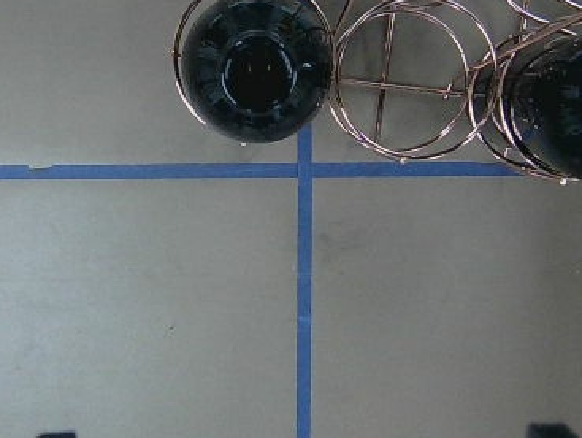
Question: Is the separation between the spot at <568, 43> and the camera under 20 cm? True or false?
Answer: false

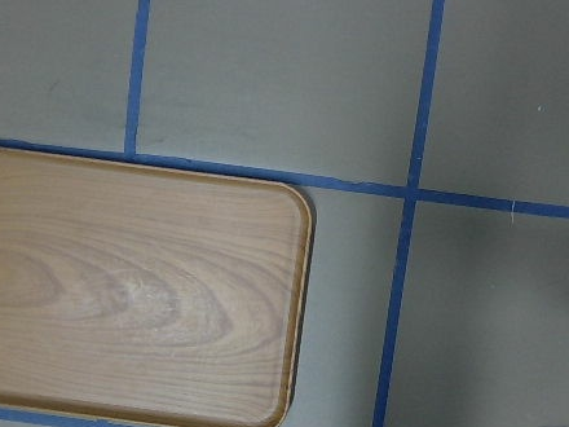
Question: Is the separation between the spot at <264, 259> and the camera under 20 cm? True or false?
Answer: false

